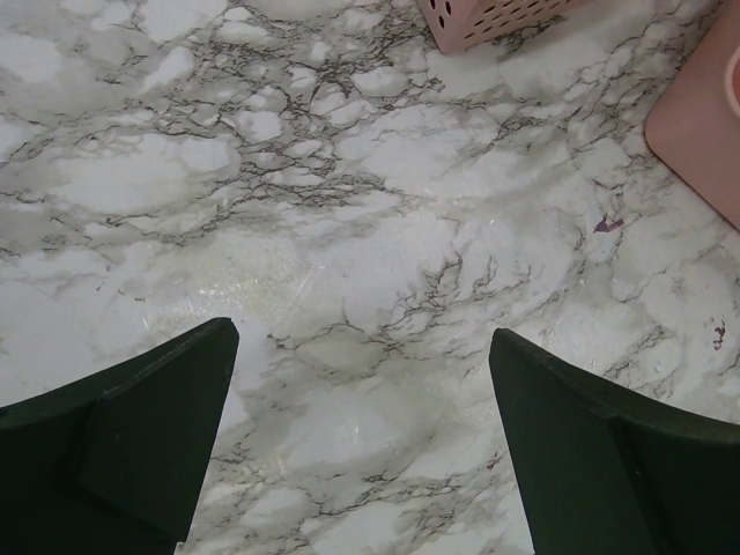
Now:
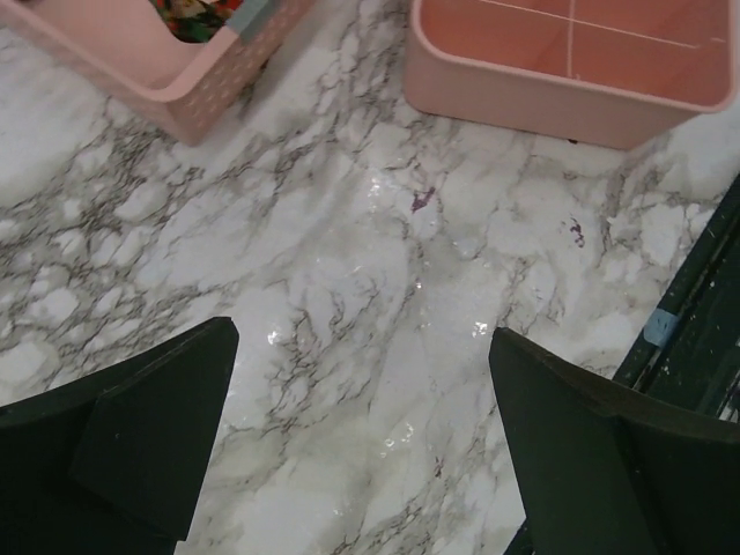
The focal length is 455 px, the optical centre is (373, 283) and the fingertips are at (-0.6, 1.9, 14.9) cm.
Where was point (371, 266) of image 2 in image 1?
[535, 255]
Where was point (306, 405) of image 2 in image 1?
[417, 339]
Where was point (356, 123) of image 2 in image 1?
[590, 126]
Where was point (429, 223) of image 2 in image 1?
[602, 249]
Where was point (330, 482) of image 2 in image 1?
[398, 417]
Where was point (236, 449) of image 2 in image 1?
[338, 339]
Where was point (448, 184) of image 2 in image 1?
[636, 225]
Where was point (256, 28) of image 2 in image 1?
out of view
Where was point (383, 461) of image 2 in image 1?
[452, 427]
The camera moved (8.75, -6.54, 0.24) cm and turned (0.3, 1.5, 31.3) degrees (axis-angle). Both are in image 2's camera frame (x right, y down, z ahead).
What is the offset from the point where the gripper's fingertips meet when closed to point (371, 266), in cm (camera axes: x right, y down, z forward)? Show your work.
Same point in image 1: (535, 255)
Lens distortion: small
Without the rotation = (535, 255) rotated by (-0.3, -1.5, -31.3) degrees = (485, 181)
Disparity in x = 485 - 371 = 114 px
Pixels from centre = 485 - 373 = 112 px
Depth = (focal length * move right - pixels from centre * move ahead) / disparity = (455 * 8.75 - 112 * 0.24) / 114 = (3981.25 - 26.88) / 114 = 3954.37 / 114 = 34.7 cm
Right of the camera = (x - centre x) * depth / focal length = (371 - 373) * 34.7 / 455 = -0.2 cm
Down from the camera = (y - centre y) * depth / focal length = (266 - 283) * 34.7 / 455 = -1.3 cm
From the fingertips = (right, down, depth) - fingertips = (-0.2, -1.3, 34.7) - (-0.6, 1.9, 14.9) = (0.4, -3.2, 19.8) cm
Is that point where the fingertips would close? no
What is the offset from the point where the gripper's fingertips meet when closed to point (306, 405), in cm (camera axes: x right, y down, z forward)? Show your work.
Same point in image 1: (417, 339)
Lens distortion: small
Without the rotation = (417, 339) rotated by (-0.3, -1.5, -31.3) degrees = (429, 313)
Disparity in x = 429 - 306 = 123 px
Pixels from centre = 429 - 373 = 56 px
Depth = (focal length * move right - pixels from centre * move ahead) / disparity = (455 * 8.75 - 56 * 0.24) / 123 = (3981.25 - 13.44) / 123 = 3967.81 / 123 = 32.3 cm
Right of the camera = (x - centre x) * depth / focal length = (306 - 373) * 32.3 / 455 = -4.8 cm
Down from the camera = (y - centre y) * depth / focal length = (405 - 283) * 32.3 / 455 = 8.7 cm
From the fingertips = (right, down, depth) - fingertips = (-4.8, 8.7, 32.3) - (-0.6, 1.9, 14.9) = (-4.2, 6.8, 17.4) cm
Is that point where the fingertips would close? no
